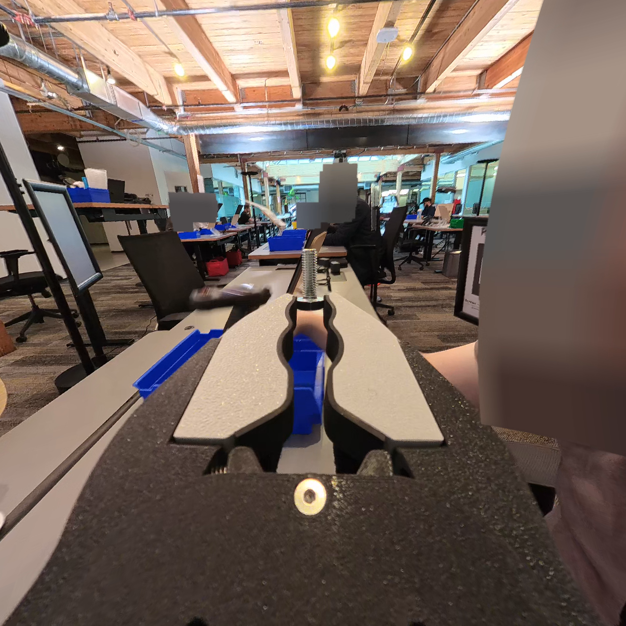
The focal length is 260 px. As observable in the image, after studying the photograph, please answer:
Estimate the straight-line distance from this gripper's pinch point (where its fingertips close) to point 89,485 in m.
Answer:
0.110

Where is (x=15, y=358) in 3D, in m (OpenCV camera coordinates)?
(-2.477, 0.376, 2.189)

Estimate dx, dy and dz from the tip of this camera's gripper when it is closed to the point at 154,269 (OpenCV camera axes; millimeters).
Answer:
(-813, -214, 1203)

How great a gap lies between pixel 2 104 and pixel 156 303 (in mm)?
5484

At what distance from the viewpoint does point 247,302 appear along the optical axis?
17.04 inches

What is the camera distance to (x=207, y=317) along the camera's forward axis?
1.050m

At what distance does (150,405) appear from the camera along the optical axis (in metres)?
0.070

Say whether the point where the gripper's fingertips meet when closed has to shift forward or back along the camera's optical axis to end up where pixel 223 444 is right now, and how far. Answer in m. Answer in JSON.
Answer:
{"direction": "back", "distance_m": 0.082}

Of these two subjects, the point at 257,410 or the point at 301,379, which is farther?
the point at 301,379

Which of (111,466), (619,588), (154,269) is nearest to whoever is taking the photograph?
(111,466)

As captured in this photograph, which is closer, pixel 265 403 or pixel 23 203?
pixel 265 403

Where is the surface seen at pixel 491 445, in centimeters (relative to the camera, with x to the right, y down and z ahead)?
(4.3, 3.2, 6.3)

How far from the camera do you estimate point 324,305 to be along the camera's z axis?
12.2cm

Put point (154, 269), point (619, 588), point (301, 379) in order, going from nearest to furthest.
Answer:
point (619, 588)
point (301, 379)
point (154, 269)

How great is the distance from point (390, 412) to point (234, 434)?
40 mm

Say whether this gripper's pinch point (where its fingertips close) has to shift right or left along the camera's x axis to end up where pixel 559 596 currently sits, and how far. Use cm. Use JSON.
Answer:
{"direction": "right", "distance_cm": 4.0}

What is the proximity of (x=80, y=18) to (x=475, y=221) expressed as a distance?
410.3 centimetres

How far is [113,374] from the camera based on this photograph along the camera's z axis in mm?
626

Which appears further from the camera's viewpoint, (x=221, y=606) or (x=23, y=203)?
(x=23, y=203)

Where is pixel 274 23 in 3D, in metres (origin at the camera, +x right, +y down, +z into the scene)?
(-0.515, -3.882, 3.528)

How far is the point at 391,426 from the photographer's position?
6.7 cm

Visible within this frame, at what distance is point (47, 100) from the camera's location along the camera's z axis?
13.281 ft

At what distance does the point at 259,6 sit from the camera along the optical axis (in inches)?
97.94

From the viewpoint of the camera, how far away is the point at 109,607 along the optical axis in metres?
0.037

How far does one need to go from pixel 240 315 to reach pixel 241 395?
386 mm

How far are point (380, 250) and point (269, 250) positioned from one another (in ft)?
3.030

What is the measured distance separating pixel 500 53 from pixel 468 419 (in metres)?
6.810
